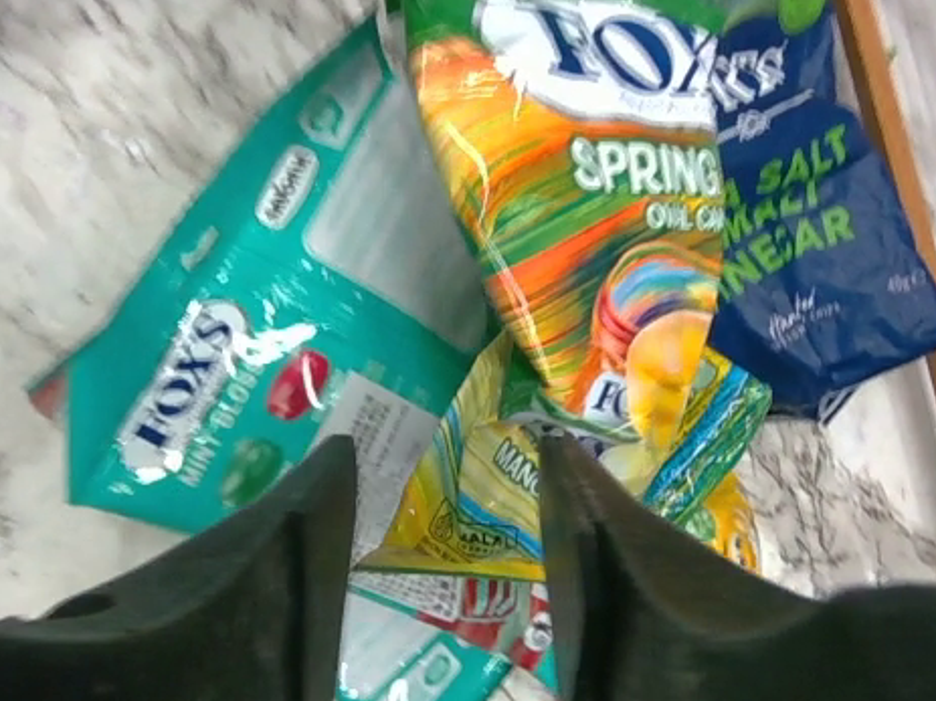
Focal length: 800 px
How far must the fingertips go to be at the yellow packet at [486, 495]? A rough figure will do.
16 millimetres
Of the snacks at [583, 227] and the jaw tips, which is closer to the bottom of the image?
the jaw tips
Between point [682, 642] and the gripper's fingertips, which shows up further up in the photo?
the gripper's fingertips
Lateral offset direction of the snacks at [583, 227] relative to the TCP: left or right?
right
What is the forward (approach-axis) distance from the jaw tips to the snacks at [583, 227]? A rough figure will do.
35 millimetres
